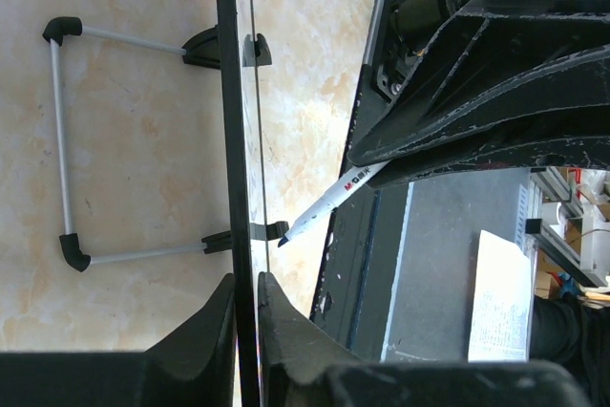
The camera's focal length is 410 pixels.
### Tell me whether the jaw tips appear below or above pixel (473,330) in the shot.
Above

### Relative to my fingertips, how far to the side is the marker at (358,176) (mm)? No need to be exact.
Right by 54 millimetres

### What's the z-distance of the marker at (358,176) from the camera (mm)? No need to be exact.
Roughly 202 millimetres

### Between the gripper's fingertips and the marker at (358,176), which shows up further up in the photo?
The marker at (358,176)

